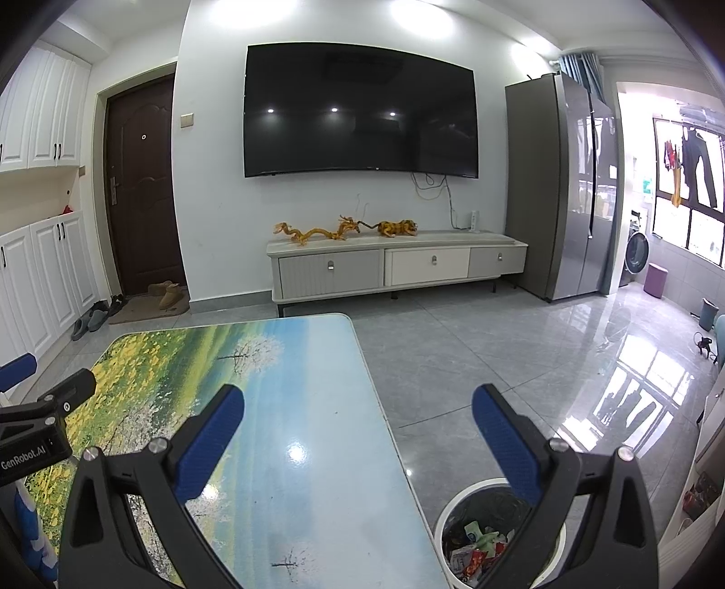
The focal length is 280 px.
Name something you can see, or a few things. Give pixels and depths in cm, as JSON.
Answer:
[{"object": "white-rimmed trash bin", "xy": [453, 512], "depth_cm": 36.3}, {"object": "grey fridge", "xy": [562, 190], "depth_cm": 137.2}, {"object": "low table", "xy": [290, 390], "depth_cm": 37.6}]

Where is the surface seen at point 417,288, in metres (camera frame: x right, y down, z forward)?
(0.410, -0.114, 1.919)

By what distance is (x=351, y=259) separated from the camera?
4.878 ft

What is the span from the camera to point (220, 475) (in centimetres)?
23.7

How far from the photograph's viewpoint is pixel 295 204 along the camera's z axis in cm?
154.1

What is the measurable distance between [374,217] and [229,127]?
1.075 meters

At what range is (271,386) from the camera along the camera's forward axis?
15.01 inches

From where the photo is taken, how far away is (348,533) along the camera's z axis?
190 mm

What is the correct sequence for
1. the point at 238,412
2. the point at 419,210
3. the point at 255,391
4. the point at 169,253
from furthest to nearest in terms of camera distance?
1. the point at 169,253
2. the point at 419,210
3. the point at 255,391
4. the point at 238,412

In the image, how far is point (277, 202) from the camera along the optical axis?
150.9cm

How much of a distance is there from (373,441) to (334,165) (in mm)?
1517

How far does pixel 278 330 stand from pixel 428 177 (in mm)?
1604

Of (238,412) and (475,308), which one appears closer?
(238,412)

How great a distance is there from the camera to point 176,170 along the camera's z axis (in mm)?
1253

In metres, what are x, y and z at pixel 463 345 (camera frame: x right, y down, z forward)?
(0.510, 0.197, 1.286)

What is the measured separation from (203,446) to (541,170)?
2.198 metres

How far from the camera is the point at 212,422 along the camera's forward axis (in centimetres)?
7.6

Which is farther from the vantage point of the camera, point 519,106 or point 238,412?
point 519,106
